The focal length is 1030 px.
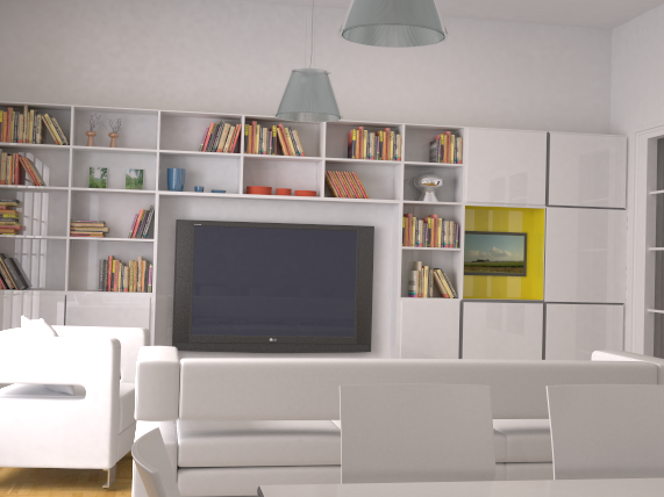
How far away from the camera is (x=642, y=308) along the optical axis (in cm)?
857

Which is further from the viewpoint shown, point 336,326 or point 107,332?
point 336,326

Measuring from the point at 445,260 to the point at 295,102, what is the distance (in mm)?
2829

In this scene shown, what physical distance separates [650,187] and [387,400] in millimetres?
6036

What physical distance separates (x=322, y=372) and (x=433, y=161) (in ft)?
14.6

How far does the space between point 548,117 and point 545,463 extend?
198 inches

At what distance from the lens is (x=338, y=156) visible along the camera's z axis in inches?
347

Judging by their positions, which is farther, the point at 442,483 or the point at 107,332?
the point at 107,332

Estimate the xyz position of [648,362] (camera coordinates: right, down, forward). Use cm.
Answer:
(152, 55, 492)

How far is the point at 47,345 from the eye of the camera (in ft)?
18.9

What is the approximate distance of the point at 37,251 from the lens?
8.40 m

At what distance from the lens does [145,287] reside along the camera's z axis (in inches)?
327

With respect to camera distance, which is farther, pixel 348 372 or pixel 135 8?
pixel 135 8

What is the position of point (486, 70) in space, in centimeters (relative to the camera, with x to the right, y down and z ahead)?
(138, -159, 912)

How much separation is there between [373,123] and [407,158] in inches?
19.3

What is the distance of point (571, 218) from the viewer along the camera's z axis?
8.83 metres

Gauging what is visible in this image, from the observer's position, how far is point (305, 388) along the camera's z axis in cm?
460

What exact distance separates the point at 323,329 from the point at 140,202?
1.85 meters

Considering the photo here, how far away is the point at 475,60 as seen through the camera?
910cm

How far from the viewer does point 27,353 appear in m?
5.75

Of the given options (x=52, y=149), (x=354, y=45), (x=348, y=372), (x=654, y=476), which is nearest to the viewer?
(x=654, y=476)

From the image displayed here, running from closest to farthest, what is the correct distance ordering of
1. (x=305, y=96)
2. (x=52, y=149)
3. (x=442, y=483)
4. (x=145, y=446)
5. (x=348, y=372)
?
(x=145, y=446), (x=442, y=483), (x=348, y=372), (x=305, y=96), (x=52, y=149)

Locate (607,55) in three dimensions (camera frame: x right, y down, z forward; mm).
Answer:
(2522, -1772, 9308)
